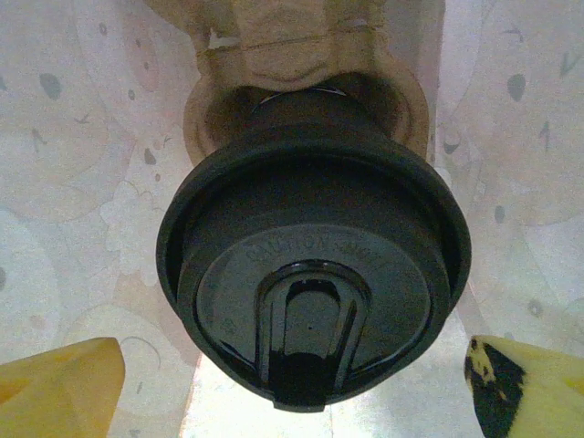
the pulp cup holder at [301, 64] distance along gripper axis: 8.0 centimeters.
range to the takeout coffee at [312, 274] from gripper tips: 2.4 centimeters.
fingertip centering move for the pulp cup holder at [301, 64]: 0.3 centimeters right / 6.6 centimeters up.
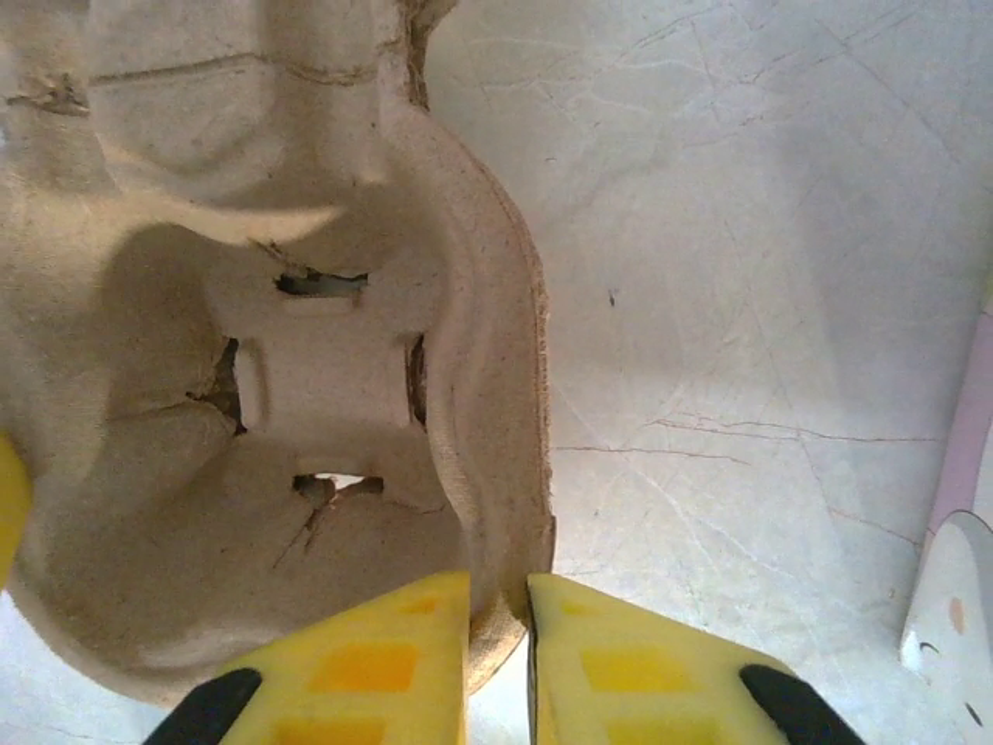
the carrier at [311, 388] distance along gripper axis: 5.2 centimeters.
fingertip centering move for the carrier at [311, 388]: 4.1 centimeters left / 1.0 centimeters up.
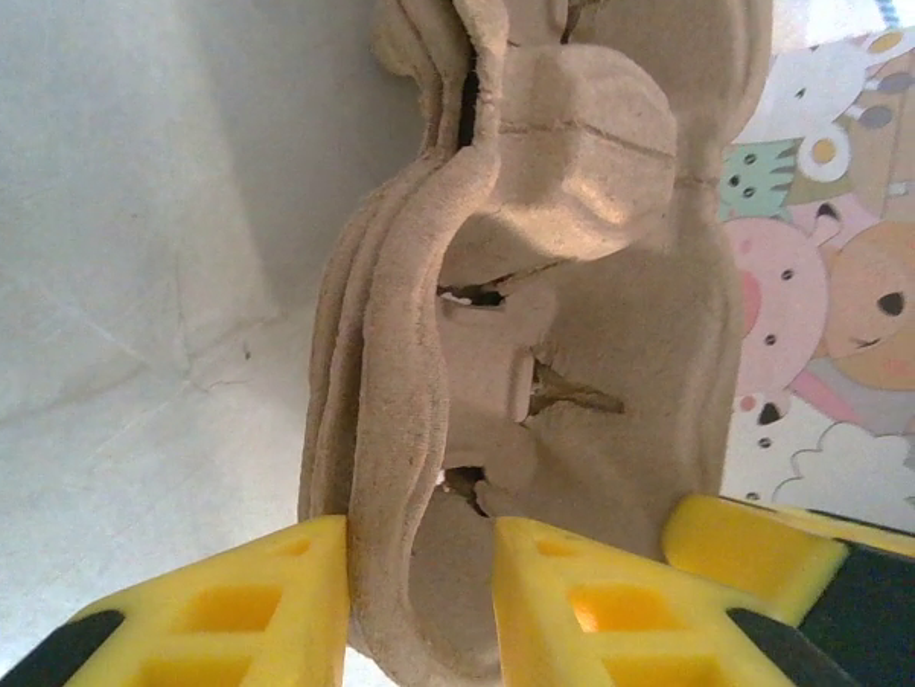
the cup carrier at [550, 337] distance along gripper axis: 7.2 centimeters.
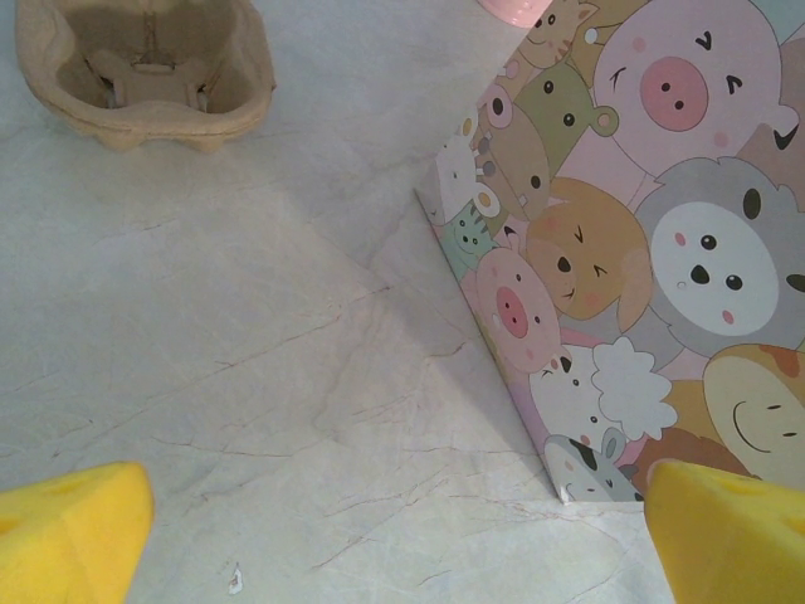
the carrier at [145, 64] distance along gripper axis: 22.5 centimeters.
